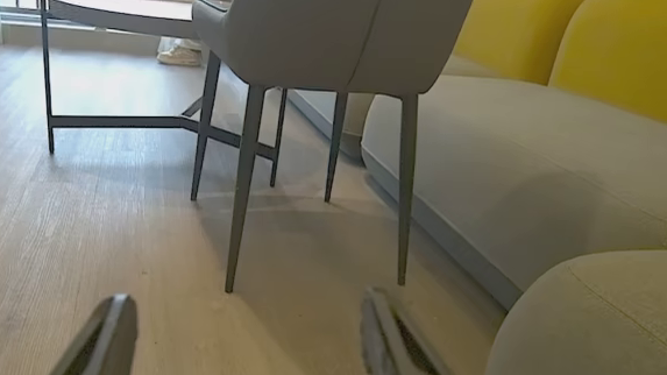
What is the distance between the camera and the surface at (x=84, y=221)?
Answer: The depth is 133.1 cm.
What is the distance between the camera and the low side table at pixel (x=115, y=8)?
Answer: The depth is 147.4 cm.
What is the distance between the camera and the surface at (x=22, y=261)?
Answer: The depth is 111.6 cm.
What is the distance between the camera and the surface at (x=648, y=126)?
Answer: The depth is 136.4 cm.
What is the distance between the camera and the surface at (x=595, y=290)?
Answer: The depth is 62.7 cm.
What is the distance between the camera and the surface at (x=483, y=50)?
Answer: The depth is 228.4 cm.
